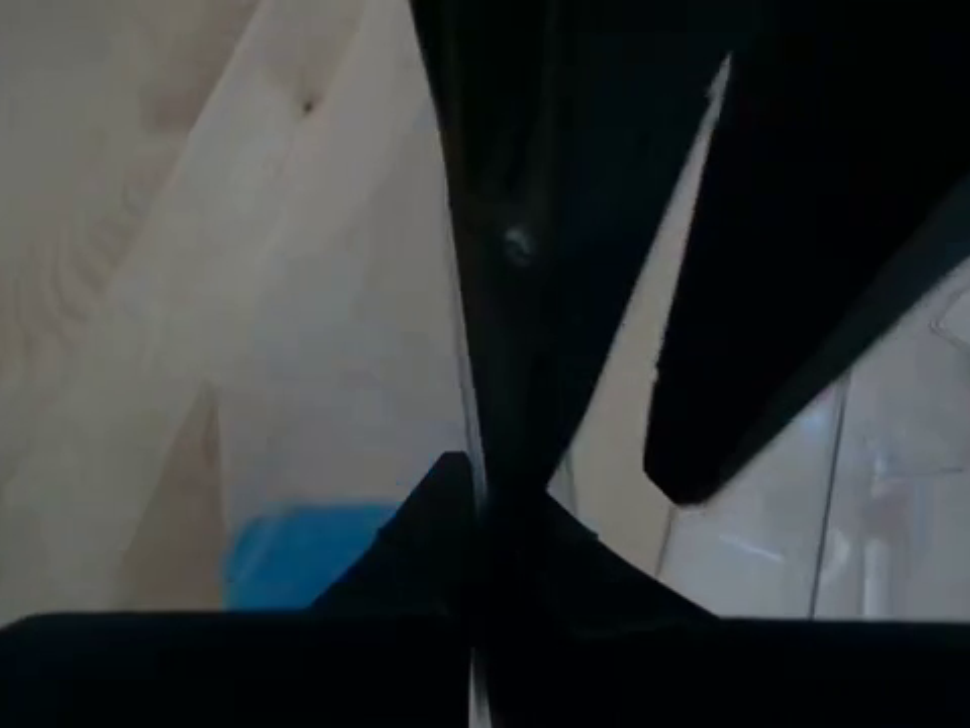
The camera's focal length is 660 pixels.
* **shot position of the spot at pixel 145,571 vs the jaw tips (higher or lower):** lower
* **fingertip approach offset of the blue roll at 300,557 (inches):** 4
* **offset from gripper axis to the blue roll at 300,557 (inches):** left: 2; down: 4
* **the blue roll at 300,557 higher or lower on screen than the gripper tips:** lower
